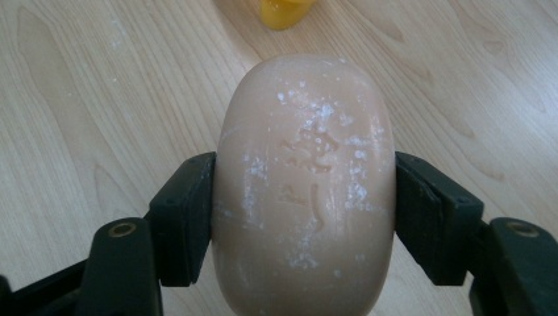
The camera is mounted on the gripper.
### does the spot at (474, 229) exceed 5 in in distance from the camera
No

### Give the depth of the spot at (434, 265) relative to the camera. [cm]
7.0 cm

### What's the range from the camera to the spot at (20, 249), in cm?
16.5 cm

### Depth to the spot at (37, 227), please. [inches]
6.6 in

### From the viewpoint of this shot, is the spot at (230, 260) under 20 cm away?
Yes

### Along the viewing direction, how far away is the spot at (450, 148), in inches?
7.5 in

